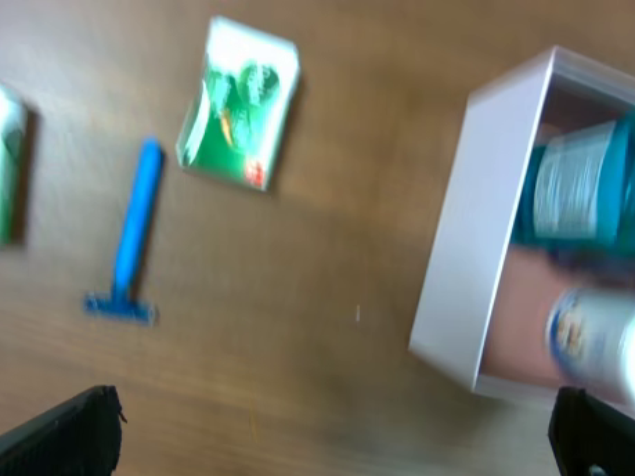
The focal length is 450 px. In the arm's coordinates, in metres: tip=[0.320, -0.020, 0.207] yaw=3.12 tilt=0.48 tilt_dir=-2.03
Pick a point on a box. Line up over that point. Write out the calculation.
Box: at (462, 330)
Spot straight below the gripper: (267, 291)
Offset right in the image ~ 0.108 m
Offset up in the image ~ -0.017 m
Image right, in the arm's axes = (cos(yaw), sin(yaw)) = (cos(3.12), sin(3.12)) = (-1.000, 0.022)
Image up, in the arm's axes = (-sin(yaw), cos(yaw)) = (-0.022, -1.000)
Move = offset right * image right + offset up * image up = 0.108 * (-1.000, 0.022) + (-0.017) * (-0.022, -1.000) = (-0.108, 0.019) m
Goal = tip + move = (0.320, -0.020) + (-0.108, 0.019) = (0.212, -0.001) m
Length of the move = sqrt((-0.108)**2 + 0.019**2) = 0.110 m
Already lined up (within 0.02 m)? 0.110 >= 0.02, so no
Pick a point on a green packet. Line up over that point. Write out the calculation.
Green packet: at (228, 140)
Spot straight below the gripper: (267, 291)
Offset right in the image ~ -0.026 m
Offset up in the image ~ 0.096 m
Image right, in the arm's axes = (cos(yaw), sin(yaw)) = (cos(3.12), sin(3.12)) = (-1.000, 0.022)
Image up, in the arm's axes = (-sin(yaw), cos(yaw)) = (-0.022, -1.000)
Move = offset right * image right + offset up * image up = -0.026 * (-1.000, 0.022) + 0.096 * (-0.022, -1.000) = (0.024, -0.097) m
Goal = tip + move = (0.320, -0.020) + (0.024, -0.097) = (0.344, -0.117) m
Length of the move = sqrt(0.024**2 + (-0.097)**2) = 0.100 m
Already lined up (within 0.02 m)? 0.100 >= 0.02, so no
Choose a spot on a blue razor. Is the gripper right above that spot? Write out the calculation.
Blue razor: at (111, 305)
Spot straight below the gripper: (267, 291)
Offset right in the image ~ -0.099 m
Offset up in the image ~ -0.006 m
Image right, in the arm's axes = (cos(yaw), sin(yaw)) = (cos(3.12), sin(3.12)) = (-1.000, 0.022)
Image up, in the arm's axes = (-sin(yaw), cos(yaw)) = (-0.022, -1.000)
Move = offset right * image right + offset up * image up = -0.099 * (-1.000, 0.022) + (-0.006) * (-0.022, -1.000) = (0.099, 0.004) m
Goal = tip + move = (0.320, -0.020) + (0.099, 0.004) = (0.419, -0.016) m
Length of the move = sqrt(0.099**2 + 0.004**2) = 0.099 m
Lined up (within 0.02 m)? 0.099 >= 0.02, so no
